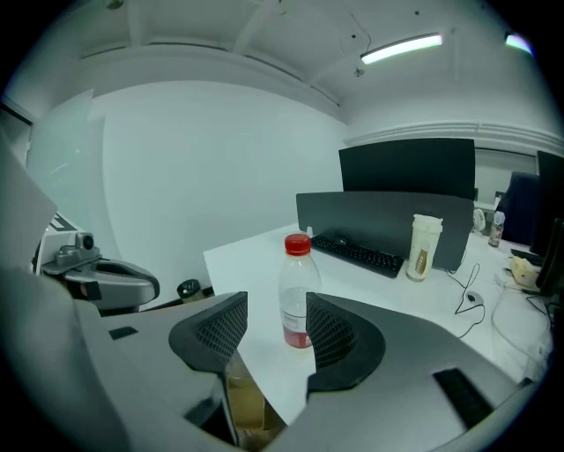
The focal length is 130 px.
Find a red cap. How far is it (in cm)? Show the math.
Position in the image: (298, 244)
Endpoints: (285, 244), (310, 244)
Size in the image = 310 - 285 = 25 px
True size: about 3.1 cm
Depth = focal length * true size / size in the image = 130 * 3.1 / 25 = 16.1 cm
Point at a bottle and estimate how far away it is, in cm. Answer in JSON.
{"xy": [300, 278], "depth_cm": 15.5}
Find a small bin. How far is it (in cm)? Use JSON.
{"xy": [189, 290], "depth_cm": 107.0}
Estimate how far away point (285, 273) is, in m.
0.169
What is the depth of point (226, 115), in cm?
117.6
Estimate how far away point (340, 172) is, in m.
2.536
